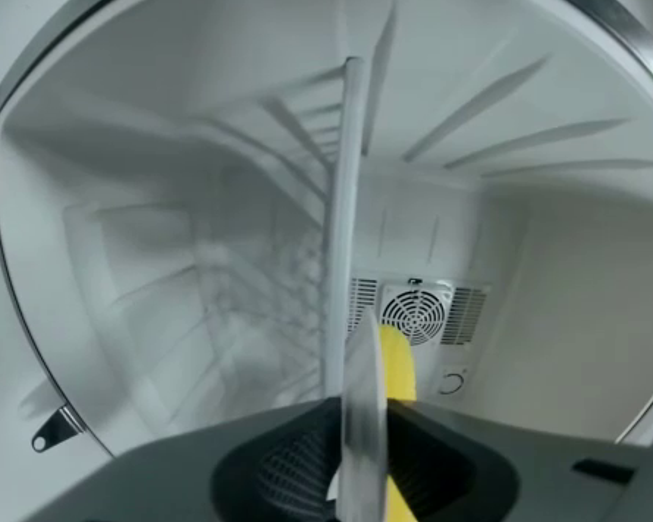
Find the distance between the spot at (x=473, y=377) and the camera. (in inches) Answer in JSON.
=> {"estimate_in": 10.3}
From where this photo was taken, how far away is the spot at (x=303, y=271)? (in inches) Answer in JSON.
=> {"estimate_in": 10.1}
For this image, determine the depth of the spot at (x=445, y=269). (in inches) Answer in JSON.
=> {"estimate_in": 9.2}
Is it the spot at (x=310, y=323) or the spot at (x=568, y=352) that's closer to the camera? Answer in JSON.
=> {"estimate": "spot at (x=568, y=352)"}
